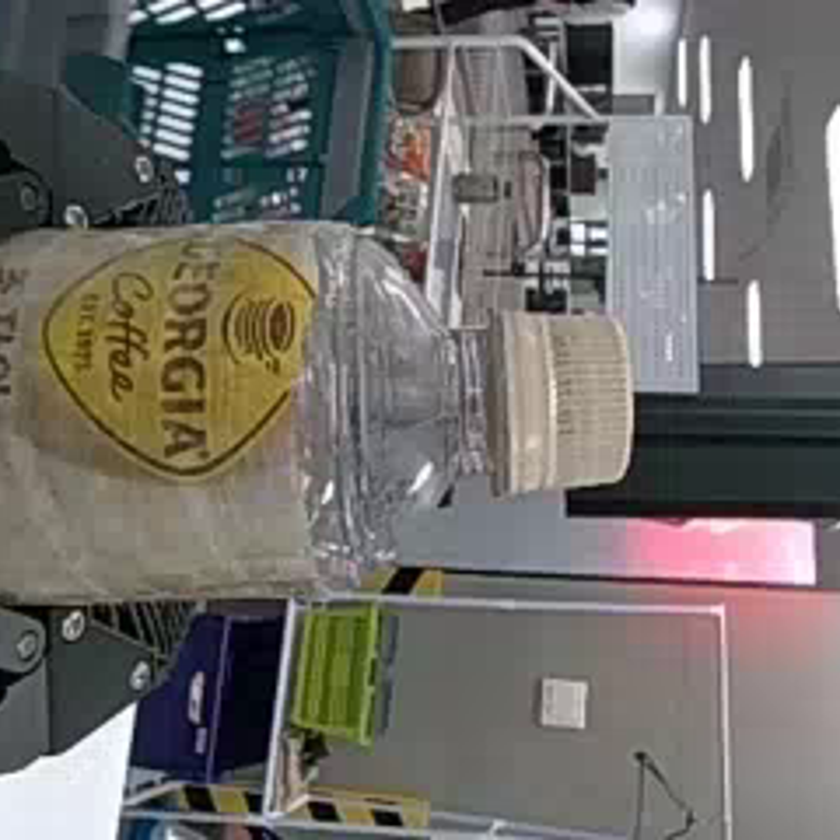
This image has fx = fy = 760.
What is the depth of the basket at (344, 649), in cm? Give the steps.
Actual span ≈ 22.4 cm
Edge pixels: (299, 667), (386, 677)
Span in the image = sqrt((386 - 299)^2 + (677 - 667)^2) = 88 px
Depth = focal length * actual span / span in the image = 760 * 22.4 / 88 = 193.5 cm
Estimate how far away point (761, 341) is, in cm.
622.3
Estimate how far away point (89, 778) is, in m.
0.65
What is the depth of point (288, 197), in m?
0.60
